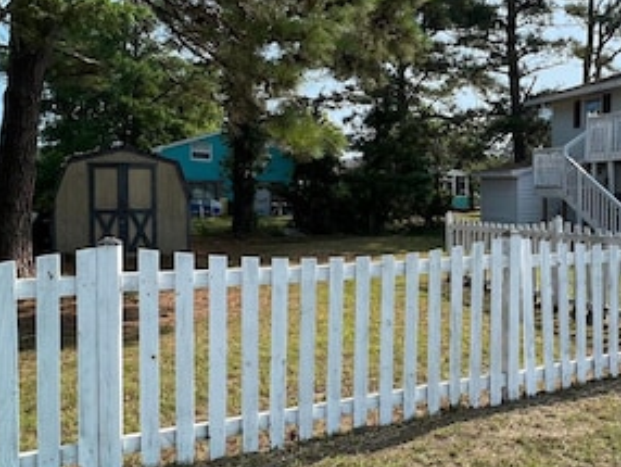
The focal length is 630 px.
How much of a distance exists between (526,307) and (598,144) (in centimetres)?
1355

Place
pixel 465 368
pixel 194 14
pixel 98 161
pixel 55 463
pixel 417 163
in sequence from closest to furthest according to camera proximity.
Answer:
pixel 55 463, pixel 465 368, pixel 194 14, pixel 98 161, pixel 417 163

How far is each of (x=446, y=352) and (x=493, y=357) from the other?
5.49 ft

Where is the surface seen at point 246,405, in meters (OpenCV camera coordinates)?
(-0.31, 0.93, 3.67)

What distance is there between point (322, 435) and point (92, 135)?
2250 centimetres

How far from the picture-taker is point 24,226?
920cm

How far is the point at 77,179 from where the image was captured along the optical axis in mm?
16393

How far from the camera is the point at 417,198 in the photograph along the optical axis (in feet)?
73.3

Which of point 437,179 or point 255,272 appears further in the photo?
point 437,179

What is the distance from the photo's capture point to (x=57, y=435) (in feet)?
10.9

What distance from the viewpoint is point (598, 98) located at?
1993 cm

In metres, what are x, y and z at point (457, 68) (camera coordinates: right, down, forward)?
(6.03, -6.81, 25.26)

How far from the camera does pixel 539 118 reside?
24.6 meters

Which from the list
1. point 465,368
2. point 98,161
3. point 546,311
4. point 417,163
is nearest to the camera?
point 546,311

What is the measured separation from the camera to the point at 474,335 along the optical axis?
408 centimetres

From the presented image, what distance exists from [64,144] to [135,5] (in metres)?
17.5

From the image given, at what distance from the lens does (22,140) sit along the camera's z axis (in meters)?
9.06

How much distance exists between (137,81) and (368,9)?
17.0m

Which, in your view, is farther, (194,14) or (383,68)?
(383,68)

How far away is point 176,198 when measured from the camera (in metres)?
16.8

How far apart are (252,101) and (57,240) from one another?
1069 centimetres

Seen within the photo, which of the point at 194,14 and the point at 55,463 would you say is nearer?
the point at 55,463

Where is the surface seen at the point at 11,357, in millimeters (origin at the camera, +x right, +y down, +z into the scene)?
(-1245, 533, 3184)
